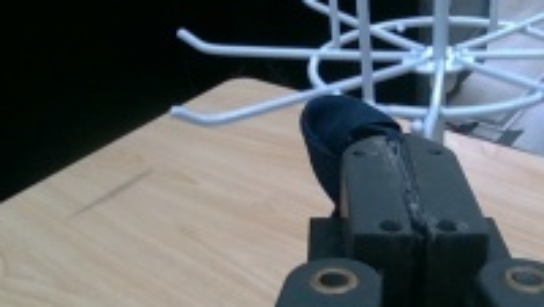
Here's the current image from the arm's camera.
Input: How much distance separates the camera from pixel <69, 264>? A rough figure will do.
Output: 462 mm
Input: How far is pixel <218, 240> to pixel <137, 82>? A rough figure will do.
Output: 812 mm
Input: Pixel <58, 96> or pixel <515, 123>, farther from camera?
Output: pixel <515, 123>
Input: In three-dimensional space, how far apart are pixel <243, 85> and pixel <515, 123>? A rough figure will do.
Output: 1374 mm
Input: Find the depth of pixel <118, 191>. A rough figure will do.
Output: 542 mm
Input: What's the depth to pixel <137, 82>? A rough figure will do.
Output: 1216 mm
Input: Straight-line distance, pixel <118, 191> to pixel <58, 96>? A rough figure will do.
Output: 609 mm
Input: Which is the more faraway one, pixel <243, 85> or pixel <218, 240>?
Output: pixel <243, 85>
